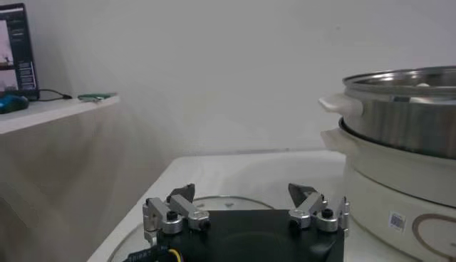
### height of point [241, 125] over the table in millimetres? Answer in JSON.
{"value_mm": 85}

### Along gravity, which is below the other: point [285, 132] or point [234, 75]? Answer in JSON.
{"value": "point [285, 132]"}

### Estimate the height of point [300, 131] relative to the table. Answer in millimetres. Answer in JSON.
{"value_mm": 58}

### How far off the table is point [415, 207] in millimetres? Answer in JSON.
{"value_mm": 87}

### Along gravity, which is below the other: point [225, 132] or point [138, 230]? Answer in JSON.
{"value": "point [138, 230]"}

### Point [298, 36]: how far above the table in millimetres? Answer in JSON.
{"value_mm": 311}

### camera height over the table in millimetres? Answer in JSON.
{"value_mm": 263}

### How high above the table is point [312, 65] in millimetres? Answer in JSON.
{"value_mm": 237}

